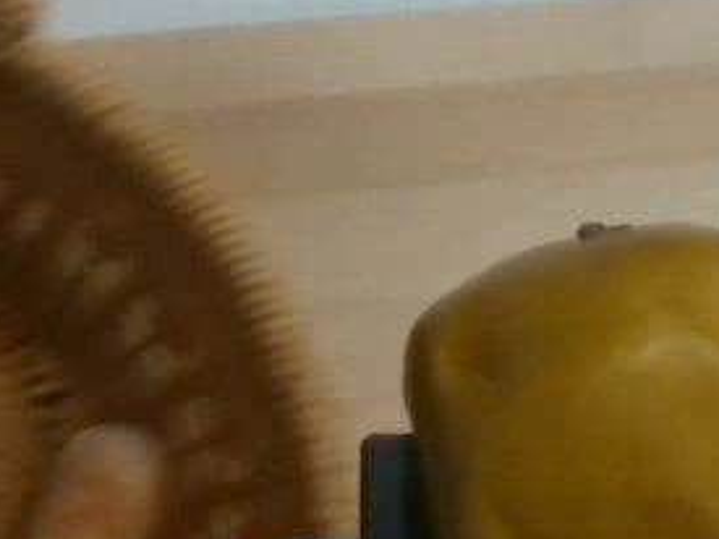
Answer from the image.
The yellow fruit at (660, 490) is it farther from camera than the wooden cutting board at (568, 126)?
no

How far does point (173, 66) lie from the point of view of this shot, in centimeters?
It's about 37.1 cm away.

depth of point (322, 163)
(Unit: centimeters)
Estimated at 36.6 cm.

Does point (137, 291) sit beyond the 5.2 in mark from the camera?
yes

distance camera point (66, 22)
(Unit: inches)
Maybe 14.8 in.

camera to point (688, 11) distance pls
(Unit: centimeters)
Looks like 37.7 cm.

